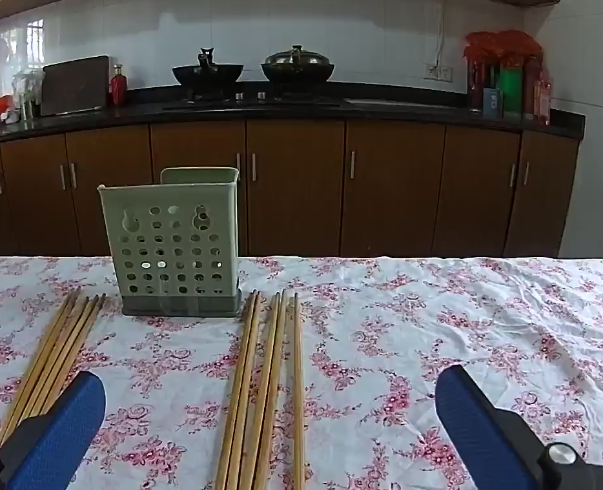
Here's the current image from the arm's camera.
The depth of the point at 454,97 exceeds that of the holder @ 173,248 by 1.592 m.
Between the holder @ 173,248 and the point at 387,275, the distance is 0.271 m.
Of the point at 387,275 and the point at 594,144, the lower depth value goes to the point at 387,275.
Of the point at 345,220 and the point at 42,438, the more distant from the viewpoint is the point at 345,220.
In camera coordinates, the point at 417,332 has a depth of 0.389 m.
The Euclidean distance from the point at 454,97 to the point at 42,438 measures 2.258 m.
